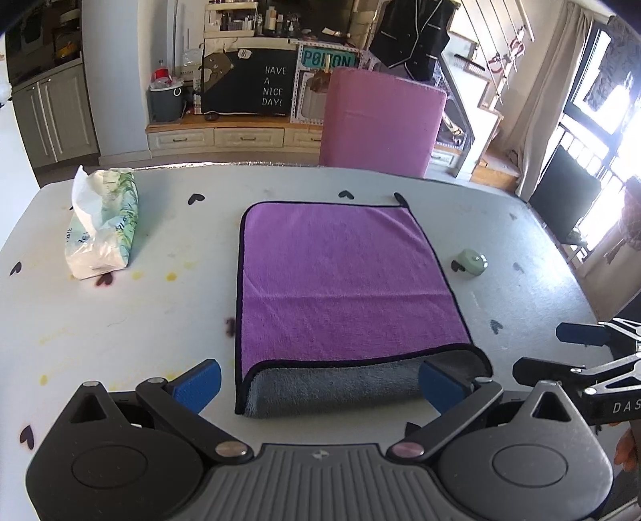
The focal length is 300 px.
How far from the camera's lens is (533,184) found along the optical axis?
220.4 cm

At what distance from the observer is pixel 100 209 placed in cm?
31.9

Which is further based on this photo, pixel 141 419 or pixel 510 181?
pixel 510 181

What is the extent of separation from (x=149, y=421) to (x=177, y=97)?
2.236 m

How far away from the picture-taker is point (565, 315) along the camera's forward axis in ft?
1.428

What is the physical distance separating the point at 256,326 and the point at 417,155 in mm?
1942

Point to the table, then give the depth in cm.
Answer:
[119, 320], 30.6 cm

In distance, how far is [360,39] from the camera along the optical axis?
55.95 inches

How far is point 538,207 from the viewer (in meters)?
1.449

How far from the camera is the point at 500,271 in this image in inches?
18.40

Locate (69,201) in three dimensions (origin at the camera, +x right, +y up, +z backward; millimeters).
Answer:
(-487, 178, -411)

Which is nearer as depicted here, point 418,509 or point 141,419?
point 418,509

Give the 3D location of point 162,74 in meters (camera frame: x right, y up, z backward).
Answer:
(-1.106, 1.537, -1.469)

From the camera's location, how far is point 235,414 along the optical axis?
10.71 inches

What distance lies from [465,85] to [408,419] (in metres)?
2.282

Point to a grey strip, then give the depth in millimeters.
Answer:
(332, 384), 289 millimeters

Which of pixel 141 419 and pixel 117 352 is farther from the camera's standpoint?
pixel 117 352

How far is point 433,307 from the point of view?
0.388 metres

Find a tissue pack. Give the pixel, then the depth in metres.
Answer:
(104, 224), 0.303 metres

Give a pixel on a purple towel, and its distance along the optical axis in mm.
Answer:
(341,276), 394 mm

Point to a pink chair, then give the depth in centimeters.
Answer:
(381, 120), 160.4 centimeters

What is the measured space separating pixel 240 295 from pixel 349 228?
203mm
